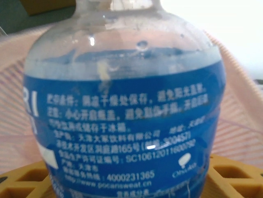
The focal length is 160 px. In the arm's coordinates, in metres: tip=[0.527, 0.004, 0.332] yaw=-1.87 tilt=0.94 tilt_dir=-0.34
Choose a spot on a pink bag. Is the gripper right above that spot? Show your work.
Pink bag: at (242, 111)
Spot straight below the gripper: (131, 156)
Error right in the picture ≈ 0.103 m
Error up in the picture ≈ 0.043 m
Picture right, in the arm's axes = (cos(yaw), sin(yaw)) = (cos(-1.87), sin(-1.87)) = (-0.295, -0.956)
Picture up, in the arm's axes = (-sin(yaw), cos(yaw)) = (0.956, -0.295)
Move = error right * picture right + error up * picture up = 0.103 * (-0.295, -0.956) + 0.043 * (0.956, -0.295) = (0.011, -0.111) m
Goal = tip + move = (0.527, 0.004) + (0.011, -0.111) = (0.538, -0.107) m
Distance to move = sqrt(0.011^2 + (-0.111)^2) = 0.112 m
Lined up (within 0.02 m)? 0.112 >= 0.02, so no
